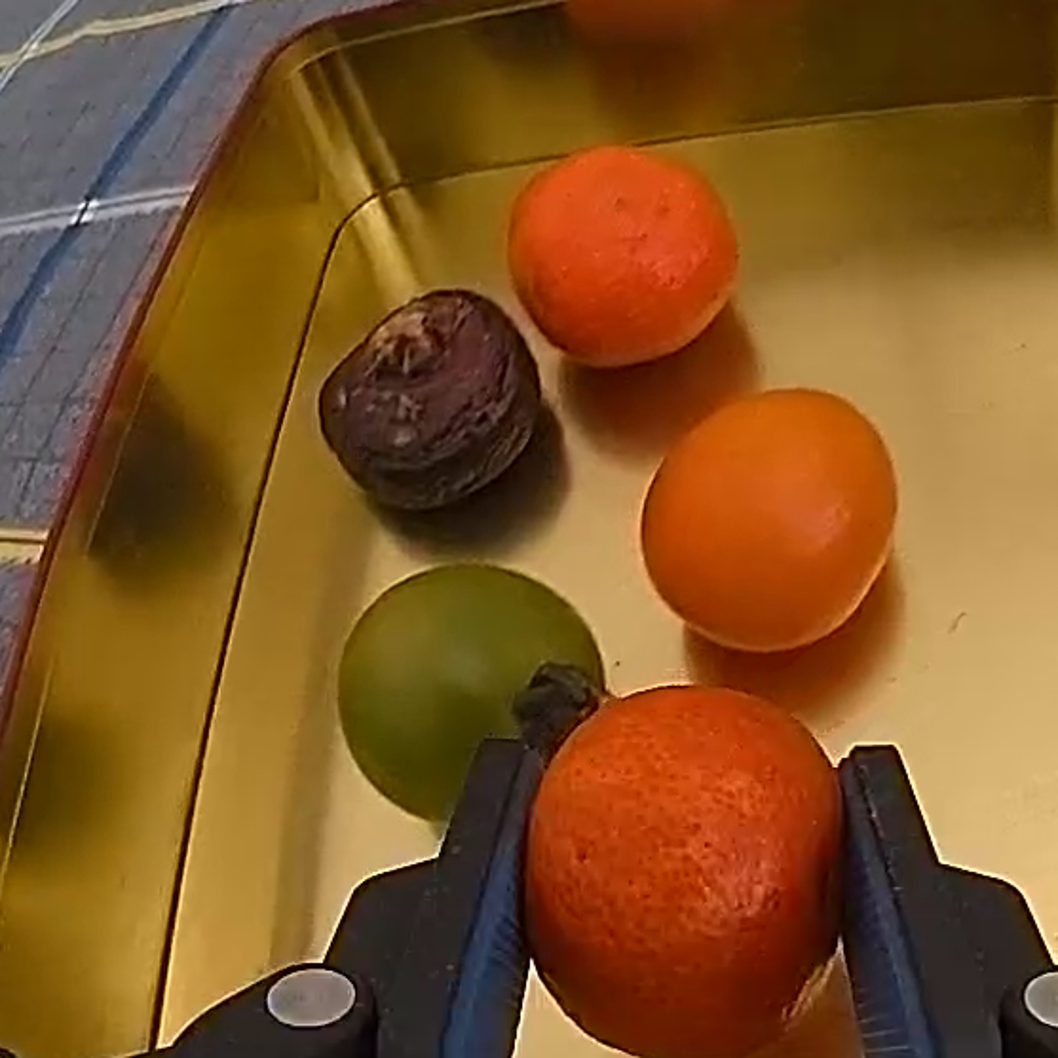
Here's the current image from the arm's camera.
Question: If a cloth were dragged sideways across the view toward the left, which would be the final one it met, the green fruit seen at x=437, y=663 or the orange seen at x=690, y=810?
Answer: The green fruit.

Question: Measuring sideways from the orange seen at x=690, y=810, which edge of the frame, right or left, could a ruler reach in the shortest distance?
Answer: Right.

